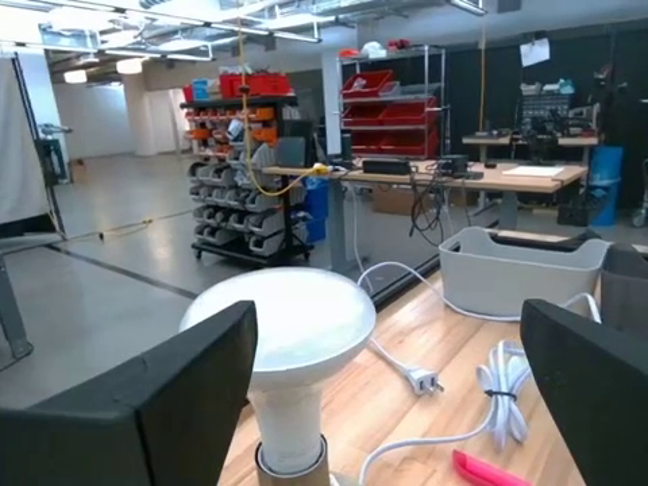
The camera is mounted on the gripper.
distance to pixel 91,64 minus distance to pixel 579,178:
10.2 ft
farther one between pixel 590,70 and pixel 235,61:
pixel 235,61
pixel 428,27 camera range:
16.2 ft
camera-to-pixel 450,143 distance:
16.2 ft
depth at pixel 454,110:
15.9 ft
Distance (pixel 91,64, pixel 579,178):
17.3 ft
